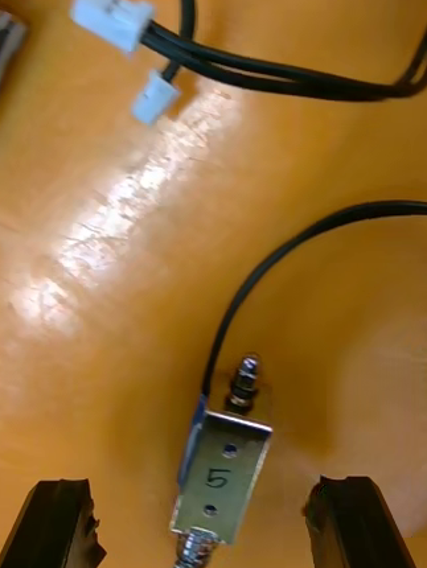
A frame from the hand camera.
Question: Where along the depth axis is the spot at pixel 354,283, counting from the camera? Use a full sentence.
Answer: The camera is separated from the spot at pixel 354,283 by 10.3 cm.

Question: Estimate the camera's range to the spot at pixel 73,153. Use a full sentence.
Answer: The spot at pixel 73,153 is at a depth of 10.0 cm.

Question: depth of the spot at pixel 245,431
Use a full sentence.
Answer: Relative to the camera, the spot at pixel 245,431 sits at a depth of 10.1 cm.

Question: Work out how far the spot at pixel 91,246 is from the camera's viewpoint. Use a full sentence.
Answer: The spot at pixel 91,246 lies at roughly 10.6 cm from the camera.

